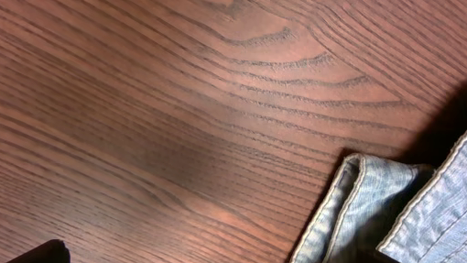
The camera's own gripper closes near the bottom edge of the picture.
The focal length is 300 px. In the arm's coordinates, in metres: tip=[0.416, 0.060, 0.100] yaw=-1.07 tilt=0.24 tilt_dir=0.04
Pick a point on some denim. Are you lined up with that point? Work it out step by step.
Denim: at (416, 212)
Spot straight below the gripper: (194, 164)
Offset right in the image ≈ 0.159 m
Offset up in the image ≈ -0.035 m
Image right, in the arm's axes = (cos(yaw), sin(yaw)) = (cos(-1.07), sin(-1.07)) = (0.480, -0.877)
Image up, in the arm's axes = (-sin(yaw), cos(yaw)) = (0.877, 0.480)
Move = offset right × image right + offset up × image up = 0.159 × (0.480, -0.877) + (-0.035) × (0.877, 0.480) = (0.046, -0.156) m
Goal = tip + move = (0.416, 0.060) + (0.046, -0.156) = (0.462, -0.096) m
Distance to move = √(0.046² + (-0.156)²) = 0.163 m
Lined up (within 0.02 m)? 0.163 ≥ 0.02, so no
